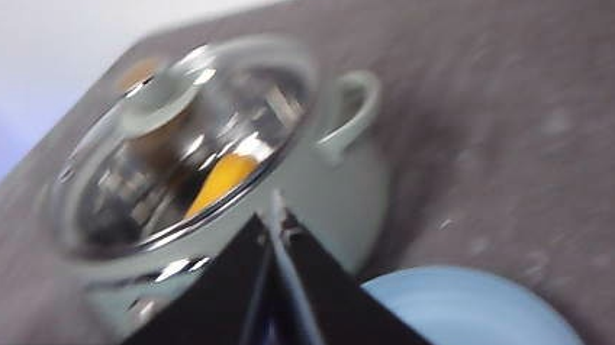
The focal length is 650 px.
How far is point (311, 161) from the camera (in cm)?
41.8
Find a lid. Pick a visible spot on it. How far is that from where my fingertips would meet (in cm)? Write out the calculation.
Where the fingertips would meet: at (273, 226), depth ≈ 13.4 cm
Lid: at (199, 131), depth ≈ 59.4 cm
Ahead = object depth − fingertip depth = 59.4 − 13.4 = 46.0 cm
Right of the fingertips ≈ -6.8 cm
Down from the fingertips ≈ 0.2 cm
Distance = √(ahead² + right² + down²) = √(46.0² + (-6.8)² + 0.2²) = 46.5 cm
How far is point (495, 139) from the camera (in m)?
0.52
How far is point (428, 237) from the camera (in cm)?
47.5
